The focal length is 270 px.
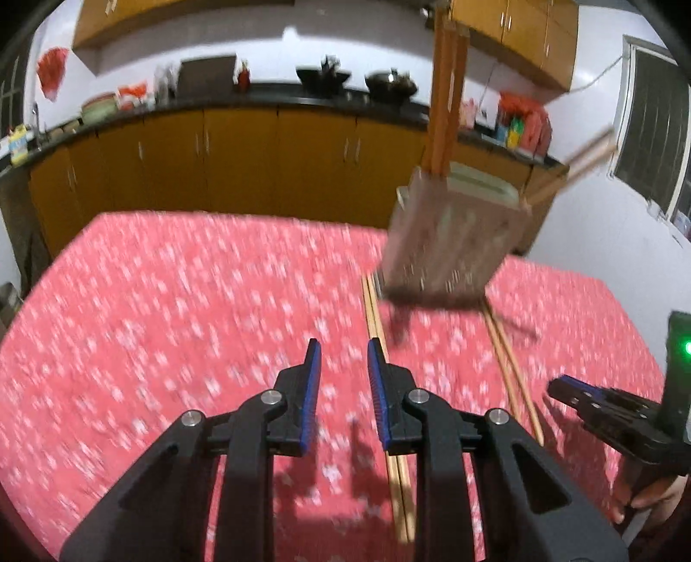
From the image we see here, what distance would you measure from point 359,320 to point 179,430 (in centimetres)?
21.5

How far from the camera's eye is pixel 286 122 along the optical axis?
1.095 m

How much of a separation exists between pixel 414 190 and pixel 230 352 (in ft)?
0.680

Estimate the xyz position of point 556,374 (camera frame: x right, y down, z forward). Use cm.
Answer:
(26.3, 11.5, 23.6)

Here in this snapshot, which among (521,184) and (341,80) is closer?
(341,80)

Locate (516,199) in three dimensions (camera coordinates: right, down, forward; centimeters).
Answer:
(18.7, -8.9, 23.5)

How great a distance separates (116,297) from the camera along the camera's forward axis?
215mm

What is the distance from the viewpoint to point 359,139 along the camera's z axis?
3.910 ft

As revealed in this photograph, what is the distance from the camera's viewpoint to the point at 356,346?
9.38 inches

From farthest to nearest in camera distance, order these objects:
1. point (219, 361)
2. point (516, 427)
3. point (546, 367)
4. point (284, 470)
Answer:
1. point (546, 367)
2. point (219, 361)
3. point (284, 470)
4. point (516, 427)

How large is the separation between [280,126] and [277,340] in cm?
121.4

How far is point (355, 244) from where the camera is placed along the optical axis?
363 millimetres

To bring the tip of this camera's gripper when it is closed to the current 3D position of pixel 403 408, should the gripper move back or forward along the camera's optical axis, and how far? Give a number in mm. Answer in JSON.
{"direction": "back", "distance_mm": 55}

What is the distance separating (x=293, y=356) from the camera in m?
0.218

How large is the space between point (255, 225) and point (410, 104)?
1.762m

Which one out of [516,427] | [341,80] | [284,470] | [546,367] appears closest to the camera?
[516,427]

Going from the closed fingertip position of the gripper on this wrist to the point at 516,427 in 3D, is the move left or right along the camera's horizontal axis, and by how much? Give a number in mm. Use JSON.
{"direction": "right", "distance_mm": 51}

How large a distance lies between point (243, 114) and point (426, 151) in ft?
4.057

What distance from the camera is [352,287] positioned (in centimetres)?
29.8

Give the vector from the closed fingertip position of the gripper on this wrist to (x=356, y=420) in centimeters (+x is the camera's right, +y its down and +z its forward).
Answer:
(0.9, 7.1, 5.2)

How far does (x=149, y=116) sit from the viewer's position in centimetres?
90.2

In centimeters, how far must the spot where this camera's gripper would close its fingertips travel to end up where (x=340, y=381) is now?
9.0

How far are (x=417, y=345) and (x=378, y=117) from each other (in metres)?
1.238

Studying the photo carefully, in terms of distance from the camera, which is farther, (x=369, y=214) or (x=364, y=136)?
(x=369, y=214)

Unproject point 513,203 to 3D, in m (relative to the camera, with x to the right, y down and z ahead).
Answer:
(0.157, -0.073, 0.203)

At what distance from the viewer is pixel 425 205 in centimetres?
20.8

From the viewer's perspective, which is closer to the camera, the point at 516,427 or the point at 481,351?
the point at 516,427
